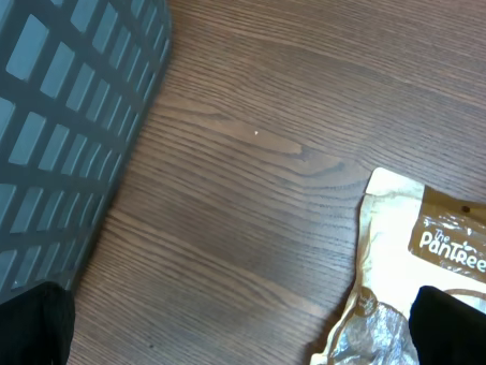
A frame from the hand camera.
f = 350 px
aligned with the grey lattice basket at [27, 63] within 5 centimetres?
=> No.
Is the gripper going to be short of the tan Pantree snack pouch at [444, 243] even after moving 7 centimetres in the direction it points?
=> Yes.
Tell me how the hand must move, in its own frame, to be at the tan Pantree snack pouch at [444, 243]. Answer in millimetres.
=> Right by 166 millimetres, down by 92 millimetres, forward by 154 millimetres.
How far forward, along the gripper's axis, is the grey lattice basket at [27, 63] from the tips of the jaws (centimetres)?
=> 8.6 centimetres.
